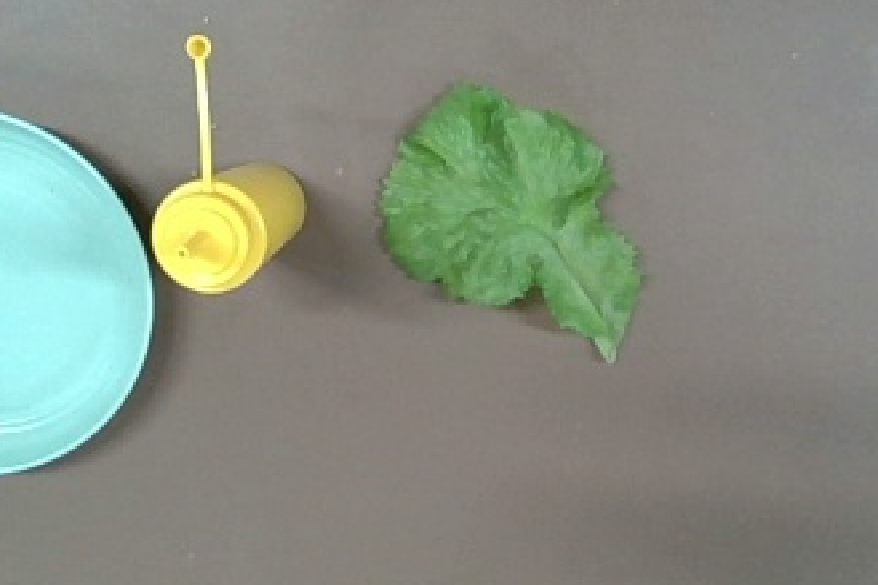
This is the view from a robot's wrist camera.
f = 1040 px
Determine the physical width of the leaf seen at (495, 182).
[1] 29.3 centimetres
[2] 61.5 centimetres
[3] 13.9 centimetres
3
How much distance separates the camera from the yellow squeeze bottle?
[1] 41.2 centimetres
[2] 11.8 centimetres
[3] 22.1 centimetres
1
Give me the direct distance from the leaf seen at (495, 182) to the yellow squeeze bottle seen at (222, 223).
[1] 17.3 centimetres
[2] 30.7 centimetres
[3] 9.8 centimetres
1
